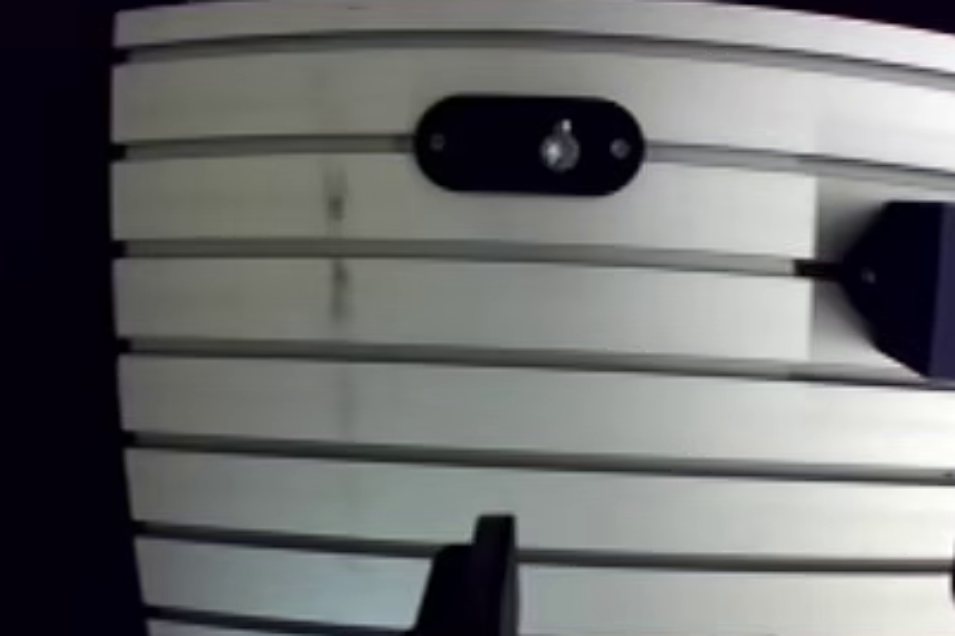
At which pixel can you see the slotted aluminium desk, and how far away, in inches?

column 527, row 463, 18 inches

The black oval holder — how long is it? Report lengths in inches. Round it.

4 inches.

